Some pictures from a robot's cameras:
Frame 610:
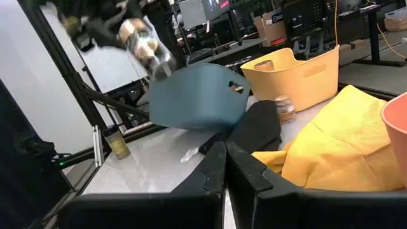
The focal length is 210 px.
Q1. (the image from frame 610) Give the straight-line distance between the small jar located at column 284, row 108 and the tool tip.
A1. About 41.4 cm.

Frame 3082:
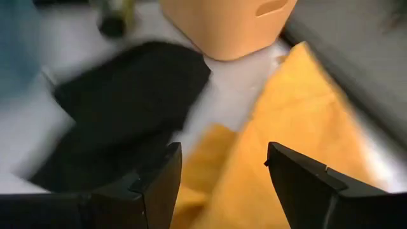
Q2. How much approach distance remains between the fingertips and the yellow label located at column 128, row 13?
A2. About 32.9 cm.

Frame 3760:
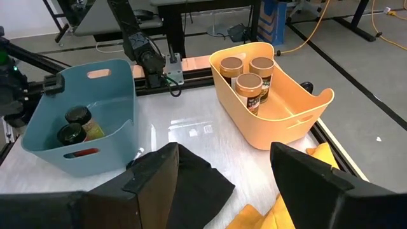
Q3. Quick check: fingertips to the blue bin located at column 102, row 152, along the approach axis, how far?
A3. About 22.6 cm.

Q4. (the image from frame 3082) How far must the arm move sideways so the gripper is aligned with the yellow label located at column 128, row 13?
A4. 15.9 cm to the left.

